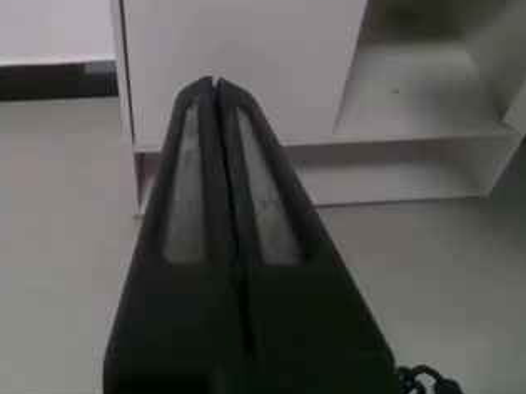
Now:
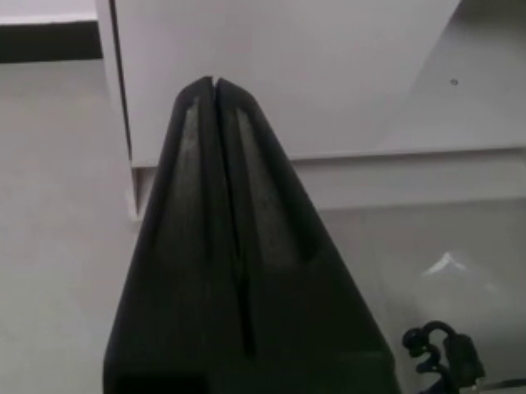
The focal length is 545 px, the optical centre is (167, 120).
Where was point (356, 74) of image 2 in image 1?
[304, 65]
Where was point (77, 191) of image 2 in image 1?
[89, 195]
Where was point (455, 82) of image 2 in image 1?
[395, 91]
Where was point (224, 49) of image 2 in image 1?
[202, 42]
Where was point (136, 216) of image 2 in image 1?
[138, 210]
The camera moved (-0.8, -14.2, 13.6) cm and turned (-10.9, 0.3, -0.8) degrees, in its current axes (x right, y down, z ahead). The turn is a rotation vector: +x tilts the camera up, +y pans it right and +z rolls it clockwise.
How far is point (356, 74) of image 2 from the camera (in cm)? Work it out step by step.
Same point in image 1: (304, 65)
Lens distortion: small
With the camera's turn undone = (304, 65) rotated by (10.9, -0.3, 0.8) degrees = (308, -41)
Disparity in y = -41 − 74 = -115 px
Pixels from centre = -41 − 120 = -161 px
Depth = (focal length × move down − pixels from centre × move ahead) / disparity = (545 × (-14.2) − (-161) × 13.6) / (-115) = (-7739 − (-2189.6)) / (-115) = -5549.4 / (-115) = 48.3 cm
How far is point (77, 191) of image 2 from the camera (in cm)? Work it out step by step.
Same point in image 1: (89, 195)
Lens distortion: small
With the camera's turn undone = (89, 195) rotated by (10.9, -0.3, 0.8) degrees = (86, 90)
Disparity in y = 90 − 191 = -101 px
Pixels from centre = 90 − 120 = -30 px
Depth = (focal length × move down − pixels from centre × move ahead) / disparity = (545 × (-14.2) − (-30) × 13.6) / (-101) = (-7739 − (-408)) / (-101) = -7331 / (-101) = 72.6 cm
